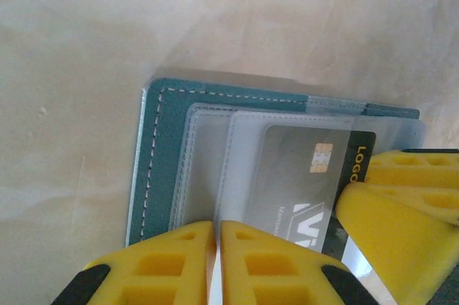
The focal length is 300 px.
If the end effector should aim straight at the open card holder located at column 155, row 169, what in-plane move is needed, in centimeters? No need to be exact.
Answer:
left by 2cm, up by 3cm
Range to the open card holder located at column 155, row 169, in centimeters? No need to be exact.
Answer:
approx. 8cm
